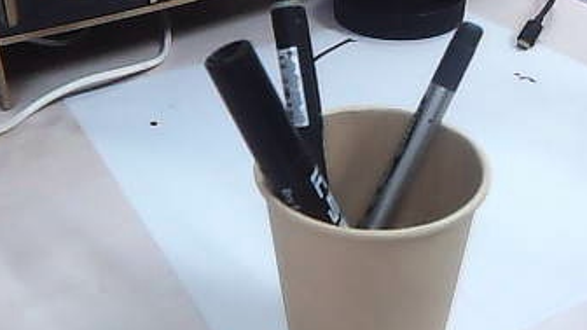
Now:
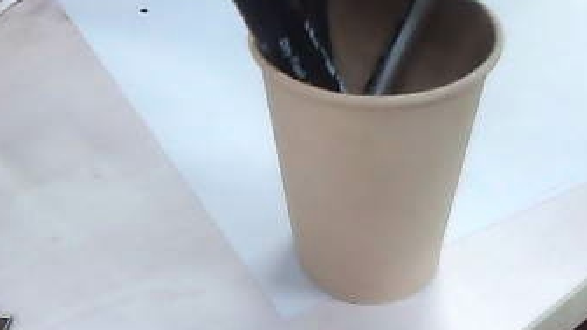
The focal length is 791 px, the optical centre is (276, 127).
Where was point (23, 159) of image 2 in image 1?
[34, 273]
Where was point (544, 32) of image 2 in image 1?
[536, 152]
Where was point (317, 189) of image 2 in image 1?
[318, 315]
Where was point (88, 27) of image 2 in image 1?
[99, 139]
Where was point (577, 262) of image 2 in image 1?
out of view
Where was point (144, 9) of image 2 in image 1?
[154, 122]
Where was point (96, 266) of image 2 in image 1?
out of view
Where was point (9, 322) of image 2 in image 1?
out of view
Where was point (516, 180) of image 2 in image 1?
[510, 302]
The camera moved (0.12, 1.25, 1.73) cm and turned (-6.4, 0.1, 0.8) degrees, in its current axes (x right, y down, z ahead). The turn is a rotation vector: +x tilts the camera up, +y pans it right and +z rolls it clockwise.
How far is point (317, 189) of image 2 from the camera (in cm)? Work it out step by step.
In image 1: (318, 315)
Lens distortion: small
With the camera's turn undone = (318, 315) rotated by (6.4, -0.1, -0.8) degrees = (318, 223)
Parallax in y = 223 - 189 = 34 px
Pixels from centre = 223 - 127 = 96 px
Depth = (focal length · move down - pixels from centre · move ahead) / parallax = (791 · 1.25 - 96 · 1.73) / 34 = (988.75 - 166.08) / 34 = 822.67 / 34 = 24.2 cm
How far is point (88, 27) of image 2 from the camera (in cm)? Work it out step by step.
In image 1: (99, 139)
Lens distortion: small
With the camera's turn undone = (99, 139) rotated by (6.4, -0.1, -0.8) degrees = (96, 53)
Parallax in y = 53 - 27 = 26 px
Pixels from centre = 53 - 127 = -74 px
Depth = (focal length · move down - pixels from centre · move ahead) / parallax = (791 · 1.25 - (-74) · 1.73) / 26 = (988.75 - (-128.02)) / 26 = 1116.77 / 26 = 43.0 cm
